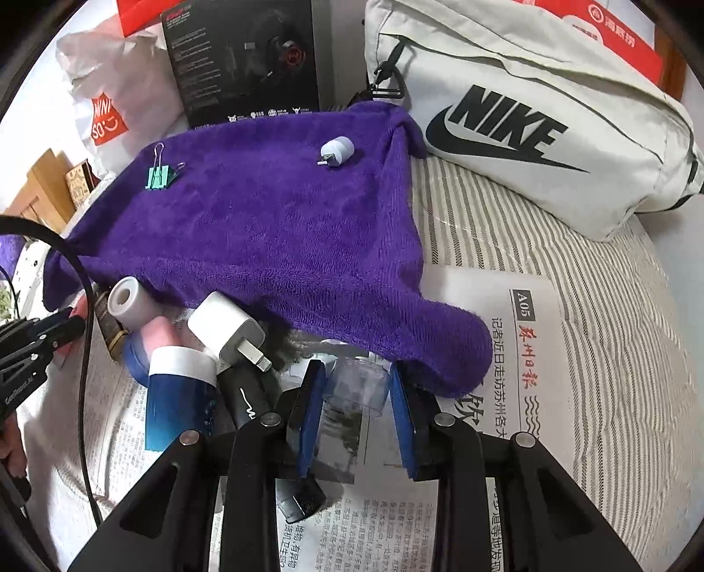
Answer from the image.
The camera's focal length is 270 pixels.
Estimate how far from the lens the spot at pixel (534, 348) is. The depth of the spot at pixel (534, 348) is 12cm.
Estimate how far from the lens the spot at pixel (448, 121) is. The depth of the spot at pixel (448, 121) is 18cm.
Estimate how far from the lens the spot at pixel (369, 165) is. The depth of the spot at pixel (369, 165) is 21cm.
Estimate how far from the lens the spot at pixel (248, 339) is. The depth of the spot at pixel (248, 339) is 12cm.
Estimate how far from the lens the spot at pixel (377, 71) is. The depth of the spot at pixel (377, 71) is 17cm.
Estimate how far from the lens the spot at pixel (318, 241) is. The depth of the spot at pixel (318, 241) is 17cm.
